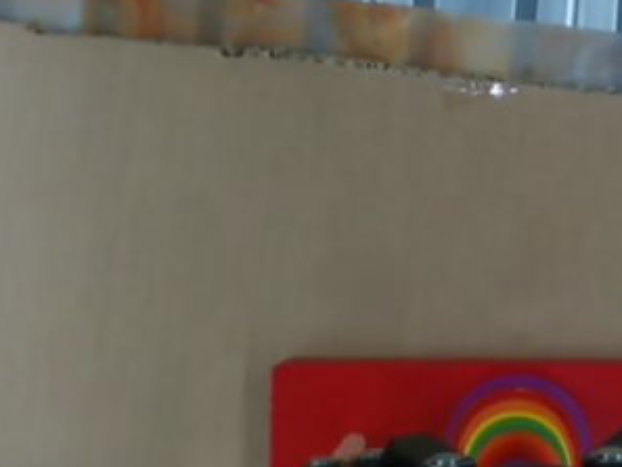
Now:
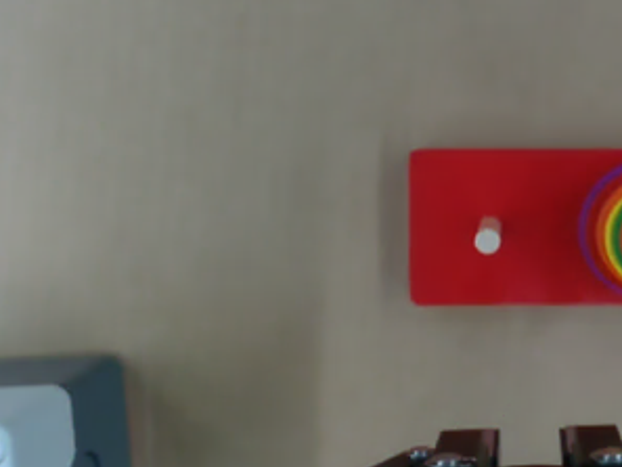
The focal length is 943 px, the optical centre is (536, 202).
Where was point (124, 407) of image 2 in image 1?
out of view
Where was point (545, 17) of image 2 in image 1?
[419, 241]
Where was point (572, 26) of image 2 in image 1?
[447, 250]
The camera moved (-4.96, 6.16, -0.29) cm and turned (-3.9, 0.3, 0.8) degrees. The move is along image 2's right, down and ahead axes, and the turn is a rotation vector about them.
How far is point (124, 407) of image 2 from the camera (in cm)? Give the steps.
In image 1: out of view, so can't triangulate
Depth by eye ≈ 35.9 cm
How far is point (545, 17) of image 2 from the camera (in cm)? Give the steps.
In image 1: (419, 241)
Lens distortion: small
Corrected for the turn = (419, 241) rotated by (3.9, -0.3, -0.8) degrees = (414, 178)
Shift in y = 178 - 17 = 161 px
Pixels from centre = 178 - 202 = -24 px
Depth = (focal length × move down - pixels from centre × move ahead) / shift = (943 × 6.16 - (-24) × (-0.29)) / 161 = (5808.88 - 6.96) / 161 = 5801.92 / 161 = 36.0 cm
